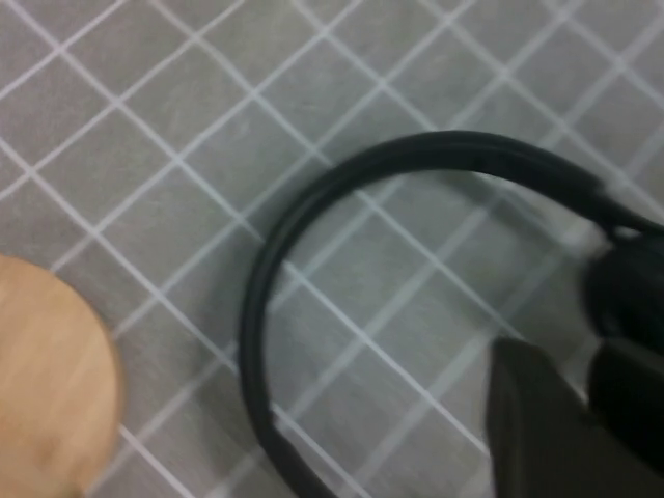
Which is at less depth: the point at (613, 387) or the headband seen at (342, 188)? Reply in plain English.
Looks like the point at (613, 387).

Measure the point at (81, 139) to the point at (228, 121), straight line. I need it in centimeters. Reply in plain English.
It comes to 6 cm.

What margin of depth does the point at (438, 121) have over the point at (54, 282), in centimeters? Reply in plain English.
Something like 4 cm.

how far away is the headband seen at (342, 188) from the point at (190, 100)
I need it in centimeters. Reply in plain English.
~8 cm

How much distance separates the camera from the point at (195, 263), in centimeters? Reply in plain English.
The camera is 26 cm from the point at (195, 263).

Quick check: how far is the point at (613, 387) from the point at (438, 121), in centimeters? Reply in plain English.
Somewhere around 21 cm.

